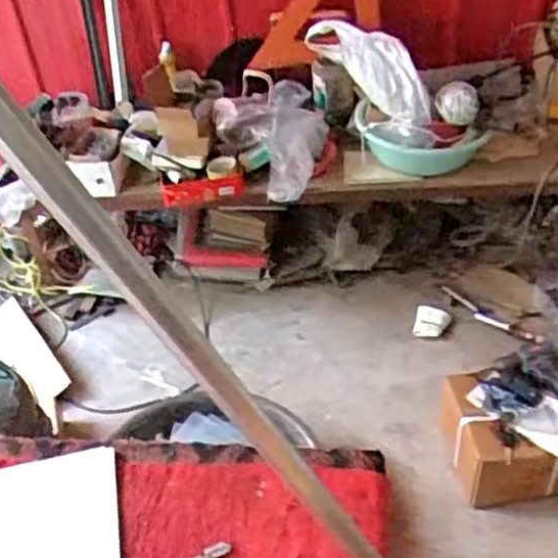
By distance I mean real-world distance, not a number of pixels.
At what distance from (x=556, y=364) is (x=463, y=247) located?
0.902 metres

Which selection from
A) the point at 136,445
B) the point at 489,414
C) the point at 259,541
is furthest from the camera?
the point at 489,414

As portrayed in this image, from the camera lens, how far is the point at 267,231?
2.492 metres

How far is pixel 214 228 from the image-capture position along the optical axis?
246.4cm

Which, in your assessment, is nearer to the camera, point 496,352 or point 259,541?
point 259,541

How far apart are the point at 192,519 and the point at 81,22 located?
204.4 centimetres

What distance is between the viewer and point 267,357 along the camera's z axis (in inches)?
89.26

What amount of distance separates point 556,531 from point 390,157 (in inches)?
45.16

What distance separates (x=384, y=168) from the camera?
7.563 feet

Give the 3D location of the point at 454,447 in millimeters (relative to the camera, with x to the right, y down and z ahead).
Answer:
(416, 401, 1784)

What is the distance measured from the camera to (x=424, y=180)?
2.313 metres

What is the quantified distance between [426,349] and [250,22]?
1.356 m

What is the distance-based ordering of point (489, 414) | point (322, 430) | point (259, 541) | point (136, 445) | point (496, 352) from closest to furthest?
1. point (259, 541)
2. point (136, 445)
3. point (489, 414)
4. point (322, 430)
5. point (496, 352)

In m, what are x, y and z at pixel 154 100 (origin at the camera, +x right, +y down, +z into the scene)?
(-0.404, -0.579, 2.390)

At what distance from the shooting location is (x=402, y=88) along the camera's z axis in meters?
2.374

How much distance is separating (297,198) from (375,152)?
11.43 inches

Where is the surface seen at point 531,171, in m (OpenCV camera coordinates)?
(0.773, -0.330, 2.324)

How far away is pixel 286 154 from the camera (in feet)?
7.390

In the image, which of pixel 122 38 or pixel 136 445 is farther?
pixel 122 38

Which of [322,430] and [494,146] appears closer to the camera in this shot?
[322,430]

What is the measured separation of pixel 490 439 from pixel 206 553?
1126 millimetres

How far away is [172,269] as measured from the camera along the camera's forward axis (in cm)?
245.1

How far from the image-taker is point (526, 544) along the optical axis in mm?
1646
